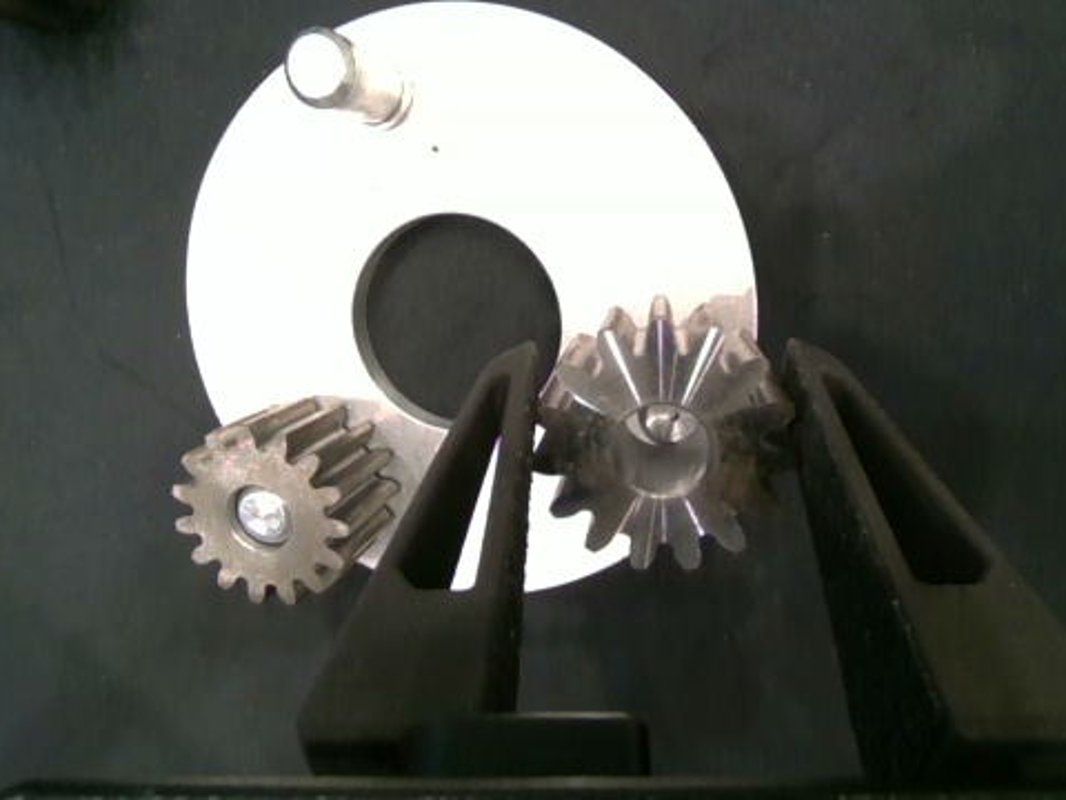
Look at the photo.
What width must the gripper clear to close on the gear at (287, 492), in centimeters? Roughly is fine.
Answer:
4
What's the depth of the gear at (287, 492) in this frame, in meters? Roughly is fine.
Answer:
0.15
